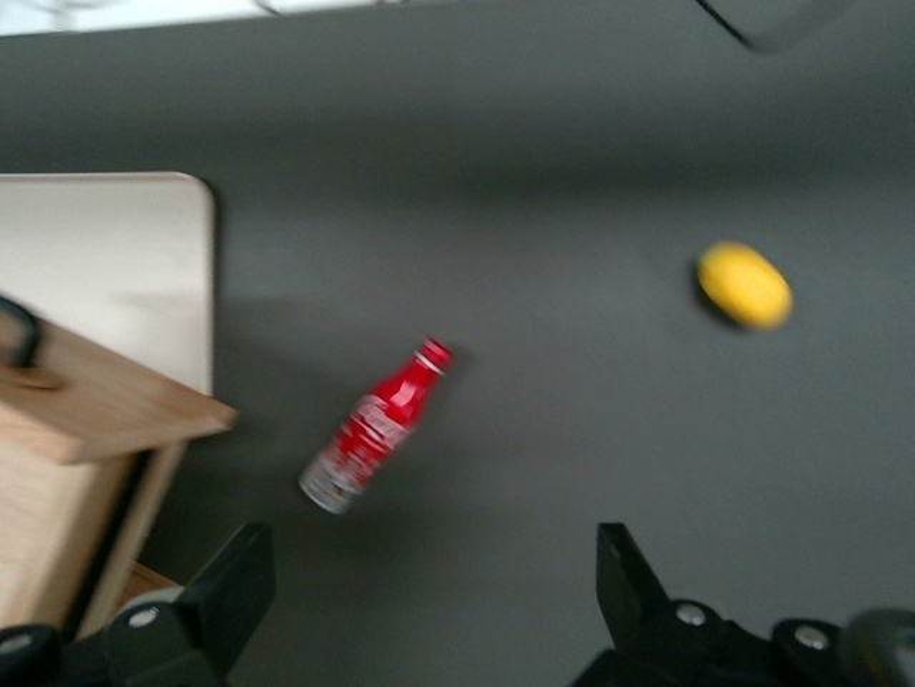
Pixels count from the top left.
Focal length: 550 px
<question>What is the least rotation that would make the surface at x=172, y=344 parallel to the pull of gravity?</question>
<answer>Around 90°</answer>
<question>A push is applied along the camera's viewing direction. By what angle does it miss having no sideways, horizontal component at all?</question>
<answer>Around 6°</answer>
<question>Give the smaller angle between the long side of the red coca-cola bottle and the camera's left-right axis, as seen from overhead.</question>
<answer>Around 50°</answer>
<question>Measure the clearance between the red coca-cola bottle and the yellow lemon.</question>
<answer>Around 24.0 centimetres</answer>
